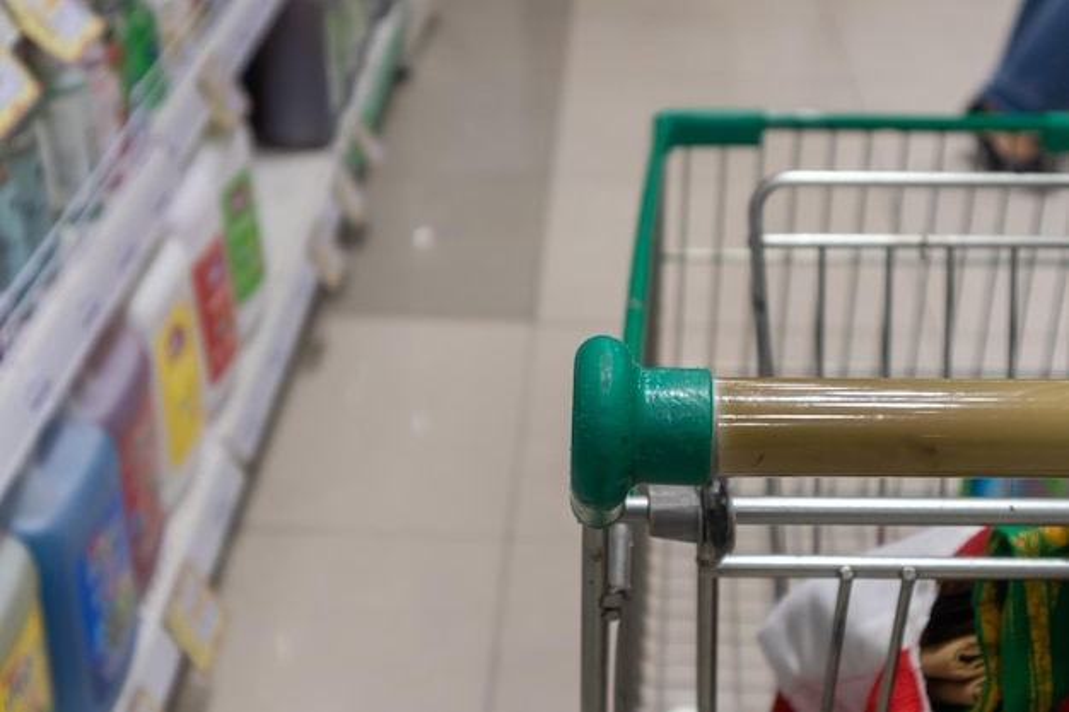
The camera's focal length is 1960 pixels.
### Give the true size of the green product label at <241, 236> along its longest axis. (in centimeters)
about 15 centimeters

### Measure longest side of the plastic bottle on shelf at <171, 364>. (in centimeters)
about 27 centimeters

